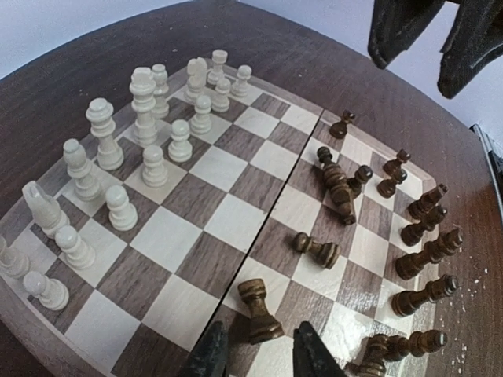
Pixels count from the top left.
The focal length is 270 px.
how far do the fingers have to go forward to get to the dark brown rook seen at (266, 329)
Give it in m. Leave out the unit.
0.012
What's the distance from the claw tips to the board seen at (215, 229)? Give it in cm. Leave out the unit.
7.0
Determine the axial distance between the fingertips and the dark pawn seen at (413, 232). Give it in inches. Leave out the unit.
3.4
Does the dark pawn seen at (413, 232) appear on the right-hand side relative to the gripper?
Yes.
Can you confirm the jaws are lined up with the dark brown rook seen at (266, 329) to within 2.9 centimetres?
Yes.
